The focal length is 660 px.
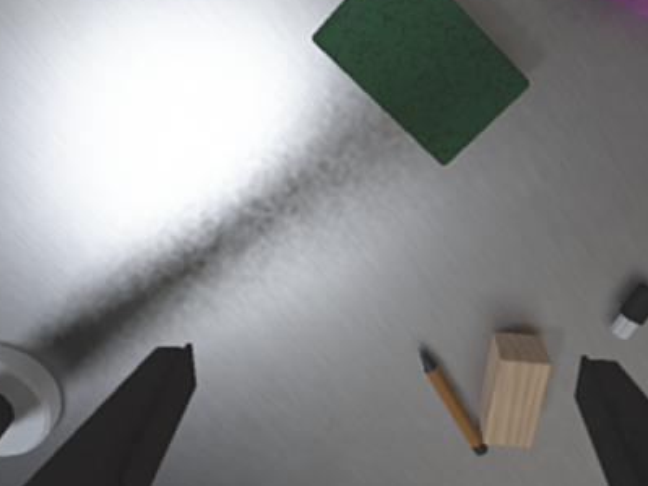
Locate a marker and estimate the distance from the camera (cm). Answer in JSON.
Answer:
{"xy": [453, 405], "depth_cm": 48.0}

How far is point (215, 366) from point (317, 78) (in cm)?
22.8

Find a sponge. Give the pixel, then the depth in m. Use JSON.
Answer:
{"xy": [419, 56], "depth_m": 0.358}

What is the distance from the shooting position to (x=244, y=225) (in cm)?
45.0

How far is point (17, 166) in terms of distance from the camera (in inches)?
17.68

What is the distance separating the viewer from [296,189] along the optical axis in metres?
0.43

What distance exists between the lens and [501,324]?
46.1 cm

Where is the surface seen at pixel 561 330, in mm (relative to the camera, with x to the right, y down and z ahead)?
(171, 63, 459)

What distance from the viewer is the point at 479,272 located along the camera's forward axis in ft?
1.46

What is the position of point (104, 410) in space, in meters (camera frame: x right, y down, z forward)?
(-0.034, 0.026, 0.106)

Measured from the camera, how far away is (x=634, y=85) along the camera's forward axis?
0.38 metres

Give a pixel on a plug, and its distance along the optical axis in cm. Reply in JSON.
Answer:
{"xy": [635, 309], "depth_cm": 43.0}

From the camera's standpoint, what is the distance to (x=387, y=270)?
453 millimetres

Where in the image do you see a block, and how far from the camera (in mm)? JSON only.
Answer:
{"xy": [514, 389], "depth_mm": 440}

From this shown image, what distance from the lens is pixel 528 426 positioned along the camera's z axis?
45.1 cm
